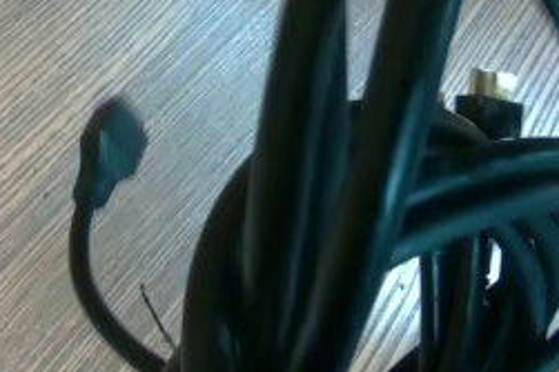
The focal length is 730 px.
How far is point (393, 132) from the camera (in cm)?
8.3
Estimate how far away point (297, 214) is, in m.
0.088
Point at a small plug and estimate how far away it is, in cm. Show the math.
Pixel: (114, 134)
Edges: (83, 203), (130, 109)
Size in the image = √((130 − 83)² + (203 − 109)²) = 105 px
Real size ≈ 4.7 cm
Distance = focal length × real size ÷ size in the image = 730 × 4.7 ÷ 105 = 32.7 cm
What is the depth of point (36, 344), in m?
0.290
